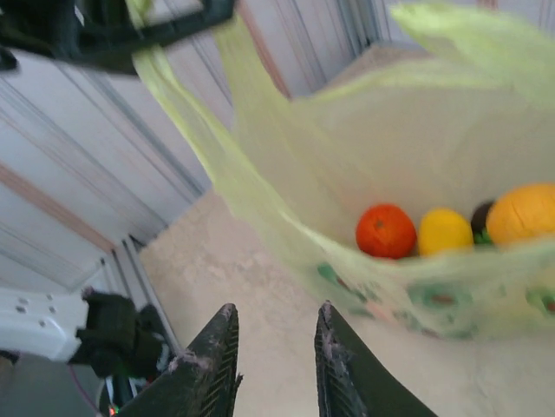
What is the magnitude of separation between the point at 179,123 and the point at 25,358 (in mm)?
691

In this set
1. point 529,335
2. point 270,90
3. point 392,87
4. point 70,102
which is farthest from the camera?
point 70,102

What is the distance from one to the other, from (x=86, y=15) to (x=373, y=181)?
1.020ft

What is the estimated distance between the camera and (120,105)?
2.061 feet

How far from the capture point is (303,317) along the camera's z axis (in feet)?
1.486

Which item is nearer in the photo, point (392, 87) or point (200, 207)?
point (392, 87)

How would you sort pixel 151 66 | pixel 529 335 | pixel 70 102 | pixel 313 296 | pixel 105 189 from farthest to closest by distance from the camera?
1. pixel 105 189
2. pixel 70 102
3. pixel 313 296
4. pixel 529 335
5. pixel 151 66

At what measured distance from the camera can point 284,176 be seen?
323mm

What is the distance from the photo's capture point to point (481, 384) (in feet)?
1.082

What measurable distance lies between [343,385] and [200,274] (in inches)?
21.24

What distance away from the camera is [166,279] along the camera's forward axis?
61.1 cm

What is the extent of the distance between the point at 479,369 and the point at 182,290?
0.435 m

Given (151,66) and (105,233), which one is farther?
(105,233)

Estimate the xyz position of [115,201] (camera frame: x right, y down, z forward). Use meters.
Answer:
(-0.329, -0.011, 0.702)

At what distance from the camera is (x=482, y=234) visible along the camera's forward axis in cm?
37.3

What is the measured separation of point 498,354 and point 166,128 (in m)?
0.645

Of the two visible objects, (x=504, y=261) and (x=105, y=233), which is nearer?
(x=504, y=261)

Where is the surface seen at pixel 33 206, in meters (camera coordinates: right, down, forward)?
(-0.445, 0.000, 0.623)

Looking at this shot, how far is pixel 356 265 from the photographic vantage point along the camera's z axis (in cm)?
23.5

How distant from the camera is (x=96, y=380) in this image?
54.8 cm

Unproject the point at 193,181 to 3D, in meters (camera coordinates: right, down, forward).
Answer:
(-0.186, -0.057, 0.777)

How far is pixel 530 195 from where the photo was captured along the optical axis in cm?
30.4

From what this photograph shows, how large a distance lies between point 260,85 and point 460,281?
18.7 cm
